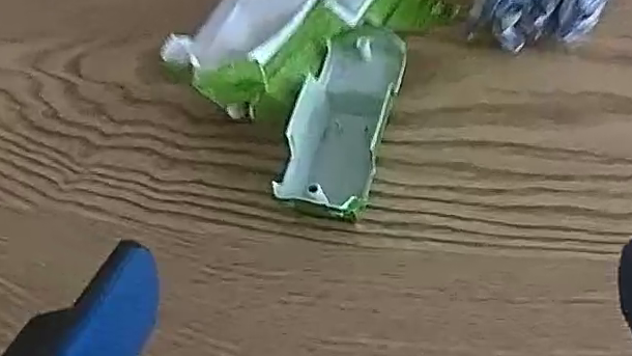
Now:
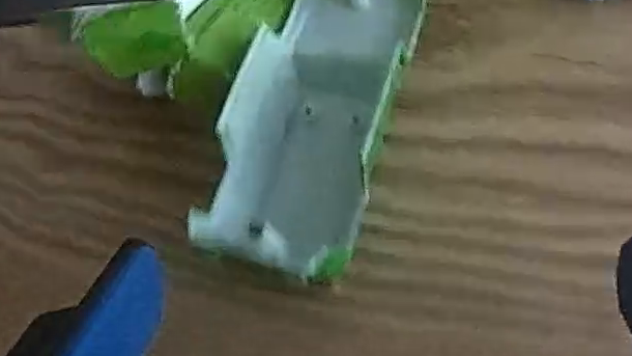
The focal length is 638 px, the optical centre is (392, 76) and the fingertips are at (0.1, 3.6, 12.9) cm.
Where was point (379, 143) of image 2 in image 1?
[379, 143]
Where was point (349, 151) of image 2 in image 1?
[363, 147]
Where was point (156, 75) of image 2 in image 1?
[240, 106]
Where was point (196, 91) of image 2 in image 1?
[267, 115]
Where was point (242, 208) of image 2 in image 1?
[302, 179]
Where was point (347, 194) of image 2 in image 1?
[362, 171]
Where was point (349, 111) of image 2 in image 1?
[362, 124]
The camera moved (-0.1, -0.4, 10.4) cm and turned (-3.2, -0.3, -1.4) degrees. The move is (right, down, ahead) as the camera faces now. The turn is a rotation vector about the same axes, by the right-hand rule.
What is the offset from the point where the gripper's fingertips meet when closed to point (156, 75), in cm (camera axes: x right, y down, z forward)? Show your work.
In image 1: (240, 106)
Lens distortion: too large to triangulate
Depth by eye ≈ 15.3 cm
Right of the camera ≈ -5.9 cm
Down from the camera ≈ 0.0 cm
Offset = (right, down, depth) - fingertips = (-5.9, 0.0, 15.3) - (0.1, 3.6, 12.9) = (-6.0, -3.6, 2.4) cm
Between the fingers? no
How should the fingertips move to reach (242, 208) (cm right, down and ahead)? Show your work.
In image 1: (302, 179)
Lens distortion: small
With the camera's turn undone = (302, 179) rotated by (3.2, 0.3, 1.4) degrees = (304, 141)
Parallax in y = 141 - 208 = -67 px
Pixels from centre = 141 - 76 = 65 px
Depth = (focal length * move down - pixels from centre * move ahead) / parallax = (638 * (-0.4) - 65 * 10.4) / (-67) = (-255.2 - 676) / (-67) = -931.2 / (-67) = 13.9 cm
Right of the camera ≈ -3.4 cm
Down from the camera ≈ 3.0 cm
Offset = (right, down, depth) - fingertips = (-3.4, 3.0, 13.9) - (0.1, 3.6, 12.9) = (-3.5, -0.6, 1.0) cm
Between the fingers? maybe
